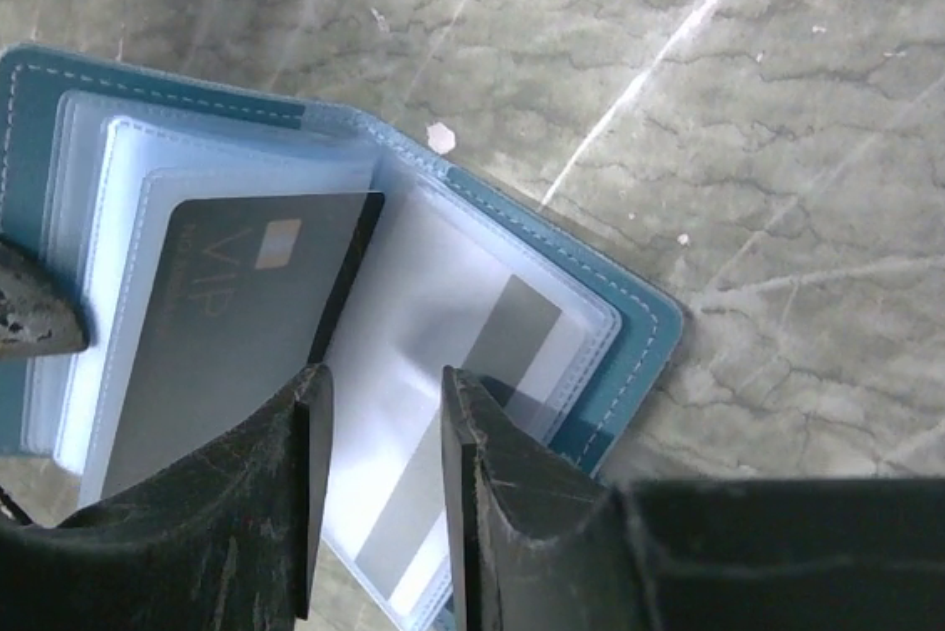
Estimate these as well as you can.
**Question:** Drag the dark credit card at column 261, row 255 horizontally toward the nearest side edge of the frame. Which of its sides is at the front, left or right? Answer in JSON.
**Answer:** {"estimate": "left"}

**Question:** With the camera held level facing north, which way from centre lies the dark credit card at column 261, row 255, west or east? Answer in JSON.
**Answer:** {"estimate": "west"}

